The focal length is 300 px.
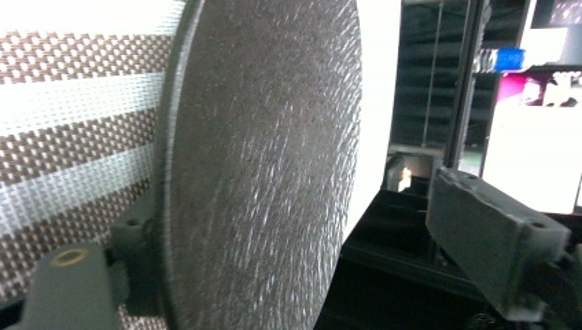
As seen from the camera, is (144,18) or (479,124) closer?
(144,18)

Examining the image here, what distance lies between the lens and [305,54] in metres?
0.139

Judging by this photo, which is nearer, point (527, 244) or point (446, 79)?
point (527, 244)

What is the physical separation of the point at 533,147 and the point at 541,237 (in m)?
1.590

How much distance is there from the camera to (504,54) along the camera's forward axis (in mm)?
1031

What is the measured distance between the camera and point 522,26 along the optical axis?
4.204 feet

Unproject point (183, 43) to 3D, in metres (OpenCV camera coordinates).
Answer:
(-0.024, -0.027, 0.067)

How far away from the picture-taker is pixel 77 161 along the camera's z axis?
0.081 metres

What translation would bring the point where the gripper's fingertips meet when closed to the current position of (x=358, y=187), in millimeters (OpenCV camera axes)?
(68, 20, 223)

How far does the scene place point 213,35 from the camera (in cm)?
7.5

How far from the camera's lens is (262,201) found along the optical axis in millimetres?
111

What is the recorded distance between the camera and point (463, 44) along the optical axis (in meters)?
1.009

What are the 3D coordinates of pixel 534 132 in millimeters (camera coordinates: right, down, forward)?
(1058, -137, 1282)

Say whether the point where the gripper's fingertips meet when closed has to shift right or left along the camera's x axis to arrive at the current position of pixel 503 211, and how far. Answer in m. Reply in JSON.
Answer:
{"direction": "right", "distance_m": 0.044}

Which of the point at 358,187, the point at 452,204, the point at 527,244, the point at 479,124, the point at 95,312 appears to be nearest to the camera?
the point at 95,312

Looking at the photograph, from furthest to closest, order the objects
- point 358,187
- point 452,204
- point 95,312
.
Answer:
point 358,187 → point 452,204 → point 95,312

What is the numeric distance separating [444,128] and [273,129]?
66.78 inches

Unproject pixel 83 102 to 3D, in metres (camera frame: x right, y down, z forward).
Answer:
(-0.056, -0.017, 0.080)

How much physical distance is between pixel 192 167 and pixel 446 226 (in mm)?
76

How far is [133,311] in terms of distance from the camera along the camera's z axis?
2.62 inches

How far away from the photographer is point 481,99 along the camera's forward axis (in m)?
1.351

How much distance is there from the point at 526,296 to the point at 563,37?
1.669m

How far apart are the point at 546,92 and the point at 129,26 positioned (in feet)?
5.327

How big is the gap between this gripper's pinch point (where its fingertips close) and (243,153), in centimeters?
3.2

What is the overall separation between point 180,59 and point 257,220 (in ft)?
0.200

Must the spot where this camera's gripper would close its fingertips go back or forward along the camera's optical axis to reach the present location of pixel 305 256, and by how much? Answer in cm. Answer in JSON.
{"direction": "forward", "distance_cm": 6.9}

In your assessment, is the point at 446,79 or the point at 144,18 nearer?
the point at 144,18
